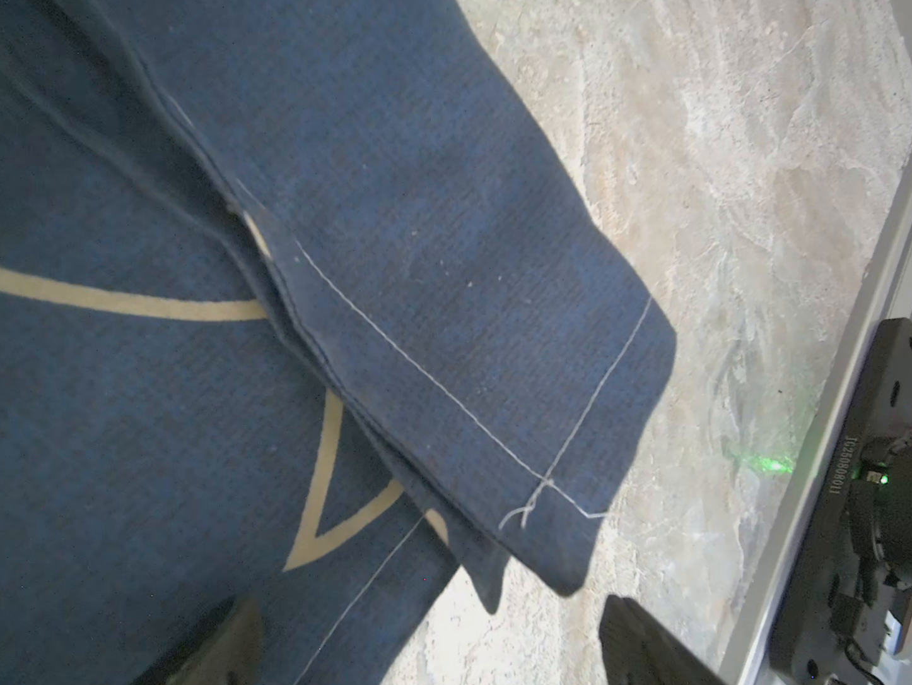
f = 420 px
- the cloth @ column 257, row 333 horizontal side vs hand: Left.
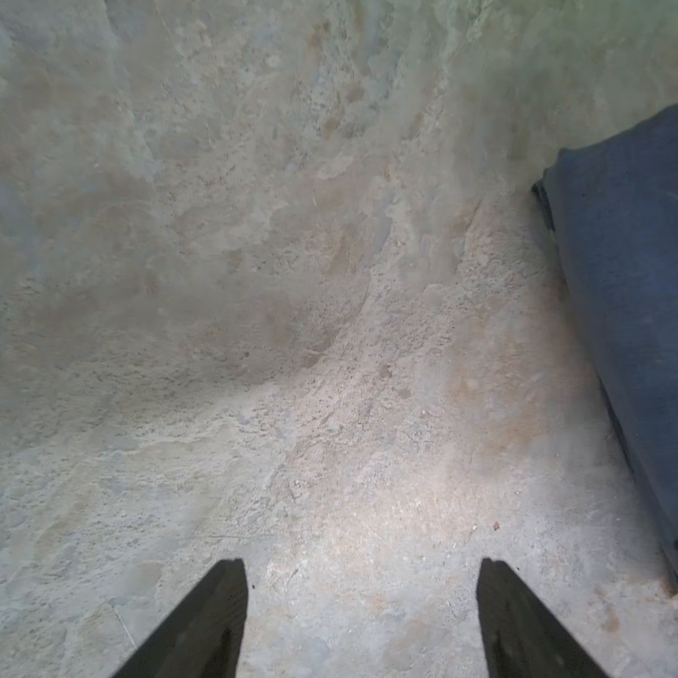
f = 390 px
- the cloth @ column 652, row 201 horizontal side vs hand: Right.
